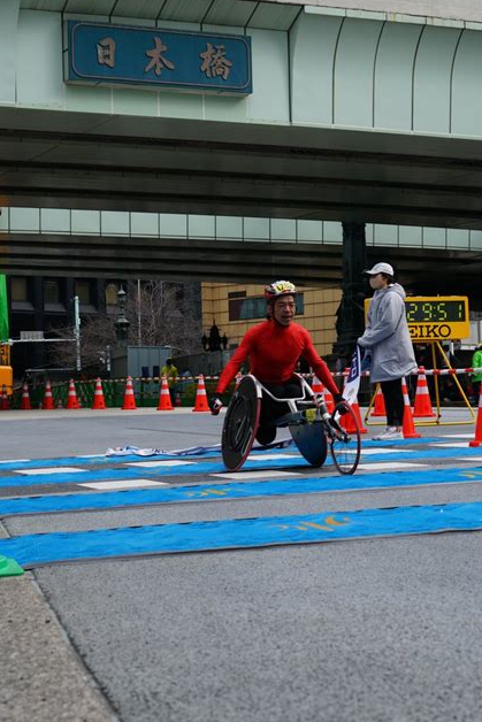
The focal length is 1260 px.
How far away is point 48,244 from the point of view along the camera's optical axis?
38.8 meters

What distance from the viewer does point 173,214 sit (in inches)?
1490

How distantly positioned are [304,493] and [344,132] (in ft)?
60.5

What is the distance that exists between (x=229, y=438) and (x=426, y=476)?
5.46ft

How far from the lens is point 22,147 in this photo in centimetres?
2684

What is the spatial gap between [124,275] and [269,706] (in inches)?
1824

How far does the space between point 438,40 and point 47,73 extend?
316 inches

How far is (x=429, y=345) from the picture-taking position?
33849 mm

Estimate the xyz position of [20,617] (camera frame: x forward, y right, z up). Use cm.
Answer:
(444, -78, -91)

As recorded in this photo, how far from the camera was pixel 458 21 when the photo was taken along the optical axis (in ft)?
82.8

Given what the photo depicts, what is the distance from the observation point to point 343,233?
36.7 metres

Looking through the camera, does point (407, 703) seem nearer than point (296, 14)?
Yes

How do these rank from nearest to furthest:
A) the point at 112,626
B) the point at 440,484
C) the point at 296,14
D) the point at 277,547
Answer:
the point at 112,626 < the point at 277,547 < the point at 440,484 < the point at 296,14

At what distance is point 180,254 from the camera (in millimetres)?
42535

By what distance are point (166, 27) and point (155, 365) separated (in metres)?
23.8

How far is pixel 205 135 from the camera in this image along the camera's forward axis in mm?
25882

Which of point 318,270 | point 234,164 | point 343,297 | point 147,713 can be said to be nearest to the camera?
point 147,713

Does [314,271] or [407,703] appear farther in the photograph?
[314,271]

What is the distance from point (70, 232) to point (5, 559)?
32.4 m

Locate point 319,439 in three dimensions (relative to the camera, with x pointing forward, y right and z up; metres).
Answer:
(10.25, 0.64, -0.64)

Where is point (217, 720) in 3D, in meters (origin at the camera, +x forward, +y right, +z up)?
(3.14, -0.06, -0.90)

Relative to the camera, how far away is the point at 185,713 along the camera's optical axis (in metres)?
3.20

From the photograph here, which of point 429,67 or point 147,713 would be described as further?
point 429,67
